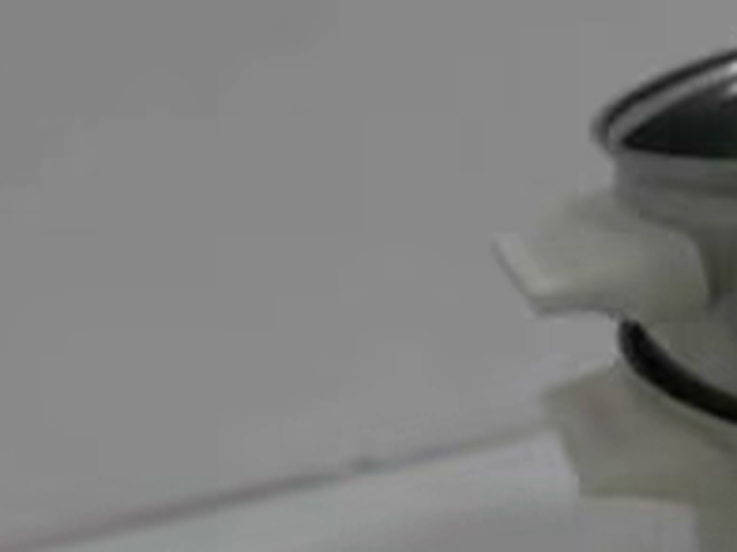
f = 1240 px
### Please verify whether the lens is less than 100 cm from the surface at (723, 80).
yes

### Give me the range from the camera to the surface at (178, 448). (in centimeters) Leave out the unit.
74

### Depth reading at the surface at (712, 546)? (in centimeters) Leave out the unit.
39

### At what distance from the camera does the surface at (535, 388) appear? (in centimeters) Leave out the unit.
76

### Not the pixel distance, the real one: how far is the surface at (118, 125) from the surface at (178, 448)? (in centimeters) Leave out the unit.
20

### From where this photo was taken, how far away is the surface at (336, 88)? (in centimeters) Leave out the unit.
70

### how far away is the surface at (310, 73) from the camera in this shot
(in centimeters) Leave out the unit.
69

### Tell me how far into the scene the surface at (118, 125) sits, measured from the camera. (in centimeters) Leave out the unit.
69

